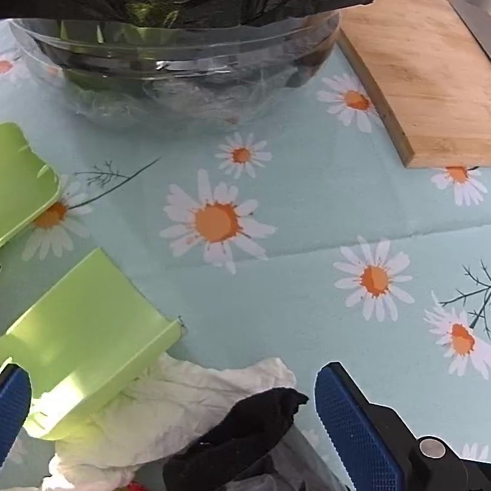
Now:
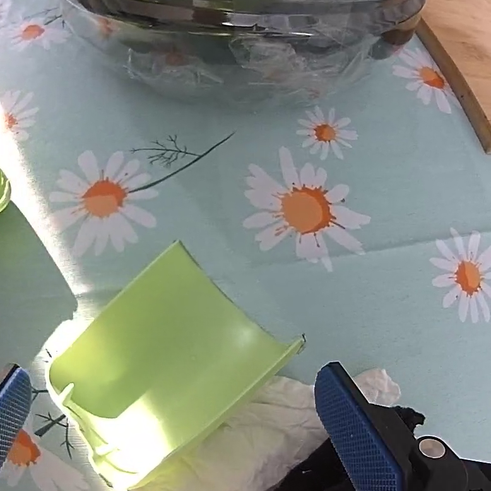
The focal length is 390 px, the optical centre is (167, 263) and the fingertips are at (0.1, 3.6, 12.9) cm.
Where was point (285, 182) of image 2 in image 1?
[200, 199]
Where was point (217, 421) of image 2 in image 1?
[113, 390]
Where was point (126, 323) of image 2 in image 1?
[55, 314]
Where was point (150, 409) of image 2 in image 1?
[75, 382]
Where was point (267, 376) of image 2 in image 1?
[151, 348]
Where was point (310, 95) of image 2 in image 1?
[228, 123]
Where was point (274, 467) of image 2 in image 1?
[175, 437]
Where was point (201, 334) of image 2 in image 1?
[117, 324]
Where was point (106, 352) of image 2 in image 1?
[39, 337]
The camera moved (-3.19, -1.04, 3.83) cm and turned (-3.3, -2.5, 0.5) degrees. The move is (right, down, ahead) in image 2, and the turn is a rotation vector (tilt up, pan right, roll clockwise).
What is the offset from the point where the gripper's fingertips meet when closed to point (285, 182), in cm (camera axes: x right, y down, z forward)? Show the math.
In image 1: (200, 199)
Lens distortion: too large to triangulate
Depth ≈ 19.3 cm
Right of the camera ≈ 6.1 cm
Down from the camera ≈ -4.2 cm
Offset = (right, down, depth) - fingertips = (6.1, -4.2, 19.3) - (0.1, 3.6, 12.9) = (6.0, -7.8, 6.4) cm
If I closed now, would that point be between the fingertips? no
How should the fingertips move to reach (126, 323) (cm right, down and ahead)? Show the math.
In image 1: (55, 314)
Lens distortion: small
With the camera's turn undone = (55, 314) rotated by (3.3, 2.5, -0.5) degrees = (74, 292)
Parallax in x = 74 - 126 = -52 px
Pixels from centre = 74 - 167 = -93 px
Depth = (focal length · move right - pixels from centre · move ahead) / parallax = (390 · (-3.19) - (-93) · 3.83) / (-52) = (-1244.1 - (-356.19)) / (-52) = -887.91 / (-52) = 17.1 cm
Right of the camera = (x - centre x) · depth / focal length = (126 - 167) · 17.1 / 390 = -1.8 cm
Down from the camera = (y - centre y) · depth / focal length = (323 - 263) · 17.1 / 390 = 2.6 cm
Offset = (right, down, depth) - fingertips = (-1.8, 2.6, 17.1) - (0.1, 3.6, 12.9) = (-1.9, -1.0, 4.2) cm
If I closed now, would that point be between the fingertips? no
